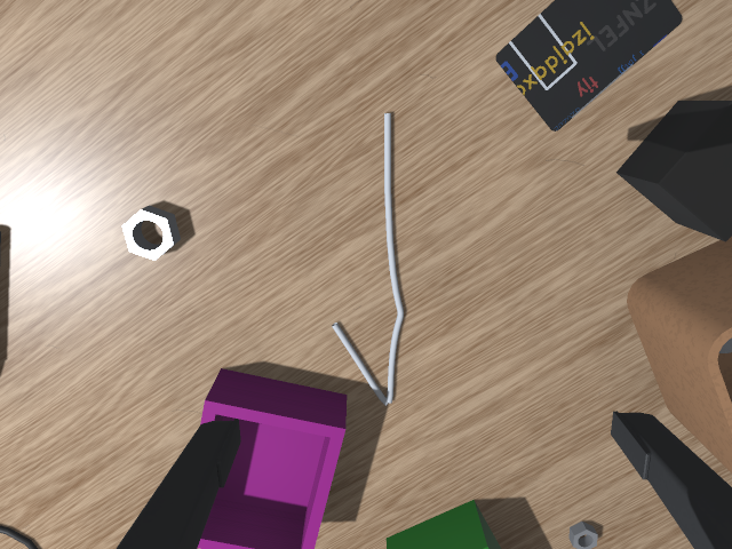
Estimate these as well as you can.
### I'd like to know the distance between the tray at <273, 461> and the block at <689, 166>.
Around 29.3 centimeters, point to point.

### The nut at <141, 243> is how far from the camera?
About 32.4 centimeters from the camera.

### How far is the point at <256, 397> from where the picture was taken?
Around 33.3 centimeters.

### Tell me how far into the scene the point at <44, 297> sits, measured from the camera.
Roughly 34.1 centimeters from the viewpoint.

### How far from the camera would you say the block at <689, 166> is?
Depth: 27.6 centimeters.

